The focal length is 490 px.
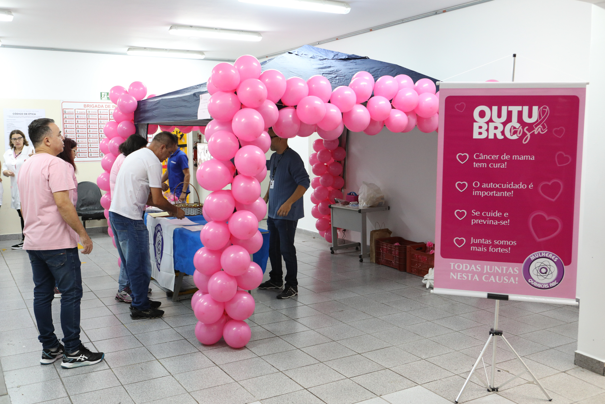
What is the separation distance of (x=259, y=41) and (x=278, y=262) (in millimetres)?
4317

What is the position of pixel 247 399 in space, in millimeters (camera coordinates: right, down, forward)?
(-332, 1200, 2986)

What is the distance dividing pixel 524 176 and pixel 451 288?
78 centimetres

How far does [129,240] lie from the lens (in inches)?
169

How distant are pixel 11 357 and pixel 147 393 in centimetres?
126

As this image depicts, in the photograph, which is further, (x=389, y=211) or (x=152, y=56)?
(x=152, y=56)

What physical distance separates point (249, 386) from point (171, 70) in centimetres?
757

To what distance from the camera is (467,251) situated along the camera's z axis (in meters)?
2.92

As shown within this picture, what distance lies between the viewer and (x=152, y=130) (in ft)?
22.5

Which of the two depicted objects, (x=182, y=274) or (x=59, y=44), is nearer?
(x=182, y=274)

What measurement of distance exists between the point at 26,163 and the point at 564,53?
4.65 metres

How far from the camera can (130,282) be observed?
14.2 feet

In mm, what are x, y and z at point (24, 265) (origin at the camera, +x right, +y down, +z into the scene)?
(-3610, 820, 6367)

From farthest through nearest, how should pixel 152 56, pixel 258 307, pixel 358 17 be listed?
pixel 152 56, pixel 358 17, pixel 258 307

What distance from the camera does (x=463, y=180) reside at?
9.53 feet

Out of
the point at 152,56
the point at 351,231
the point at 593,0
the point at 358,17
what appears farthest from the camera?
the point at 152,56

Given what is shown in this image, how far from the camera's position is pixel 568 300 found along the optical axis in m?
2.78

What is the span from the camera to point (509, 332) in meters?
4.12

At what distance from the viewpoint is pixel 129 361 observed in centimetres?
353

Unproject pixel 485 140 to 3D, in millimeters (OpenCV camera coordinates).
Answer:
(1071, -360, 2861)

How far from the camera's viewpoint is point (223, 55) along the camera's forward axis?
373 inches

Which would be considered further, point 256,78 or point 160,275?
point 160,275

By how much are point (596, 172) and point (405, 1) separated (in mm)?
3212
